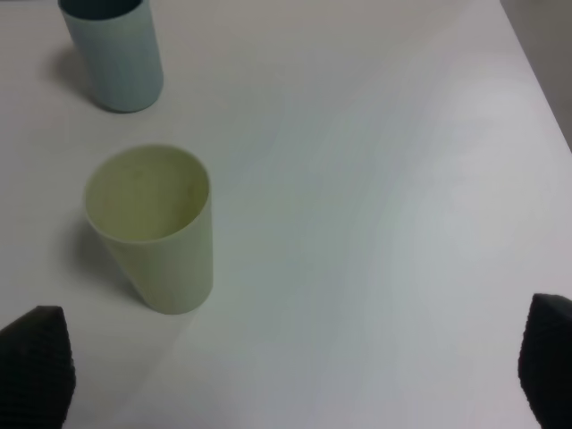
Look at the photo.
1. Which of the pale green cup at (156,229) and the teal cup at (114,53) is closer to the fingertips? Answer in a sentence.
The answer is the pale green cup.
